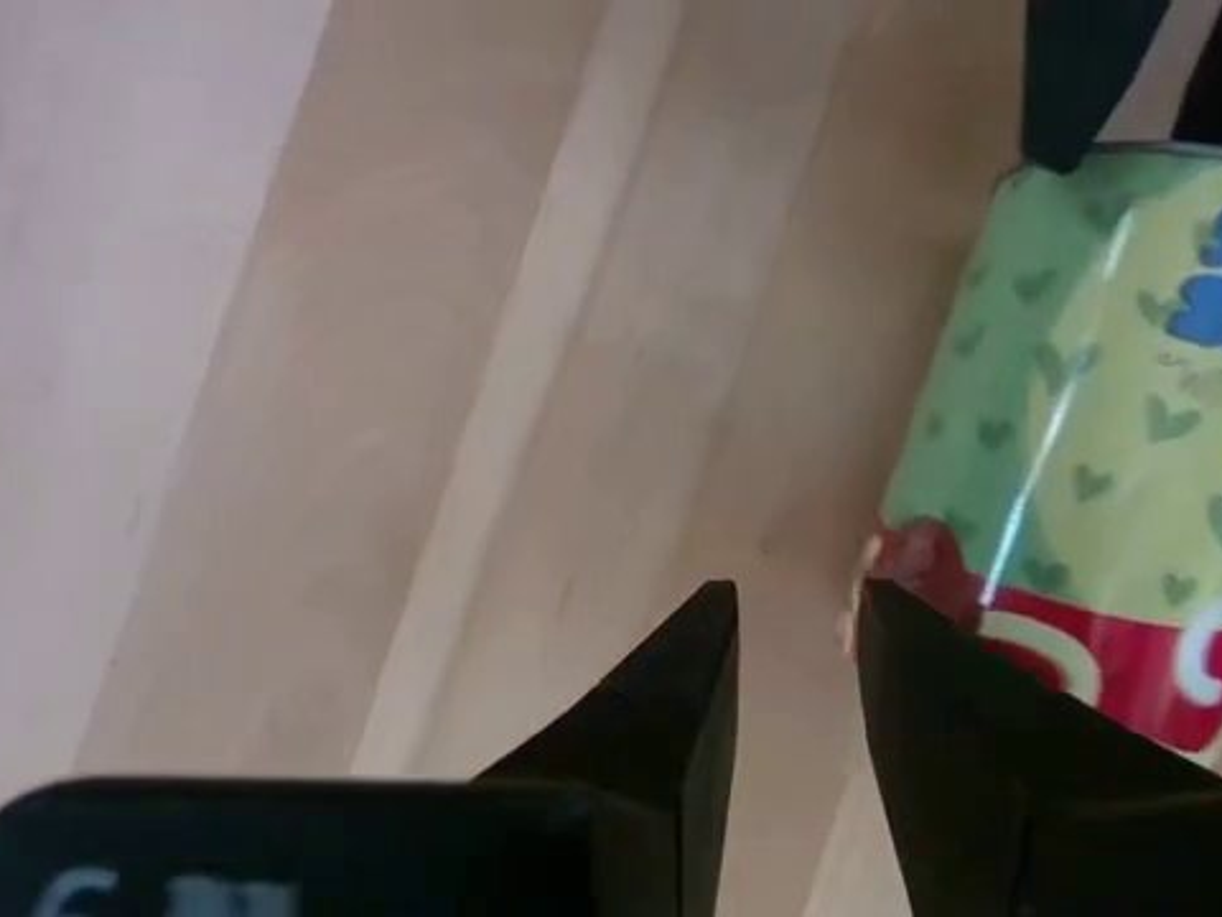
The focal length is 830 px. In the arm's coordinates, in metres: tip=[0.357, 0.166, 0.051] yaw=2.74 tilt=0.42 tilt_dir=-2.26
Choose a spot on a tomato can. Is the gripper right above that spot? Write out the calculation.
Tomato can: pixel (1136, 398)
Spot straight below the gripper: (732, 575)
Error right in the image ≈ 0.048 m
Error up in the image ≈ 0.028 m
Image right, in the arm's axes = (cos(yaw), sin(yaw)) = (cos(2.74), sin(2.74)) = (-0.920, 0.391)
Image up, in the arm's axes = (-sin(yaw), cos(yaw)) = (-0.391, -0.920)
Move = error right · image right + error up · image up = 0.048 · (-0.920, 0.391) + 0.028 · (-0.391, -0.920) = (-0.055, -0.007) m
Target = tip + move = (0.357, 0.166) + (-0.055, -0.007) = (0.302, 0.159) m
Distance to move = √((-0.055)² + (-0.007)²) = 0.055 m
Lined up (within 0.02 m)? 0.055 ≥ 0.02, so no
